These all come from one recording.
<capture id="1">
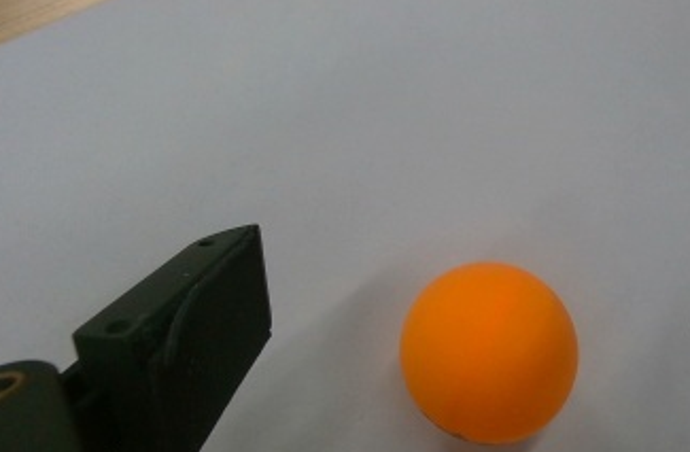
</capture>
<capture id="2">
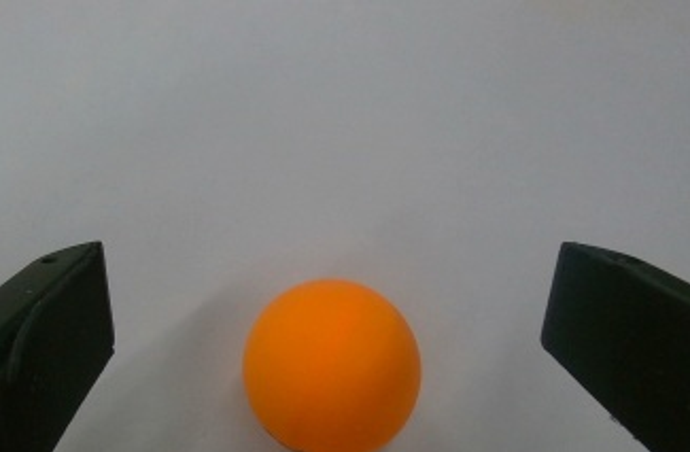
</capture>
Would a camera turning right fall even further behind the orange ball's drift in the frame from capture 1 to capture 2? Yes.
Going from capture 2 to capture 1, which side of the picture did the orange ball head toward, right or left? Right.
